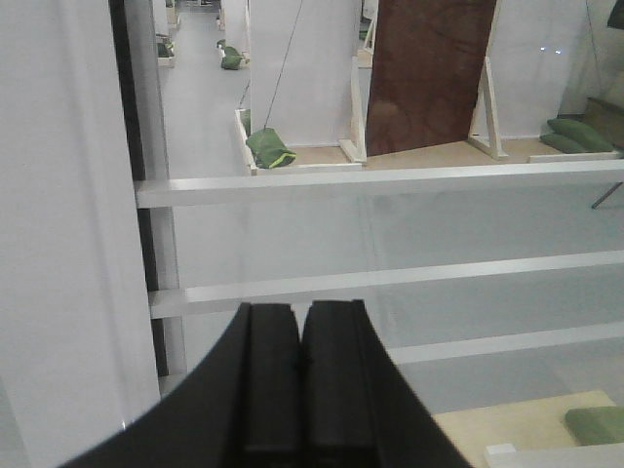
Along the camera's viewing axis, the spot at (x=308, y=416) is 79 mm out.
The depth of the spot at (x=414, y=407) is 80 mm.
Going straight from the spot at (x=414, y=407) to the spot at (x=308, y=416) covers 18 mm.
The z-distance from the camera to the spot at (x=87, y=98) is 241 mm.
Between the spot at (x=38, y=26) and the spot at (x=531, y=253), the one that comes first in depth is the spot at (x=38, y=26).
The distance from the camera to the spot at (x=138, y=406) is 287 mm.
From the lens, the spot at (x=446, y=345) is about 339 mm away.
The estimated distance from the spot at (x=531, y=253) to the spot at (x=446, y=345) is 86 mm.
